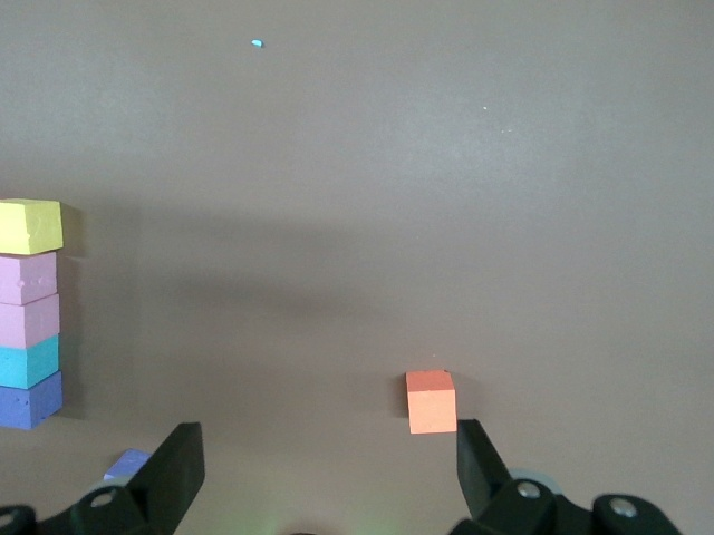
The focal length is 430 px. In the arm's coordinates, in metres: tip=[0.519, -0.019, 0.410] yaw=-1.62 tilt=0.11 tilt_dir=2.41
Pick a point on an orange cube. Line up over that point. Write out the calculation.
Orange cube: at (430, 389)
Spot straight below the gripper: (369, 252)
Error right in the picture ≈ 0.077 m
Error up in the picture ≈ -0.170 m
Picture right, in the arm's axes = (cos(yaw), sin(yaw)) = (cos(-1.62), sin(-1.62)) = (-0.049, -0.999)
Picture up, in the arm's axes = (-sin(yaw), cos(yaw)) = (0.999, -0.049)
Move = error right × picture right + error up × picture up = 0.077 × (-0.049, -0.999) + (-0.170) × (0.999, -0.049) = (-0.174, -0.069) m
Target = tip + move = (0.519, -0.019) + (-0.174, -0.069) = (0.345, -0.088) m
Distance to move = √((-0.174)² + (-0.069)²) = 0.187 m
Lined up already (within 0.02 m)? 0.187 ≥ 0.02, so no
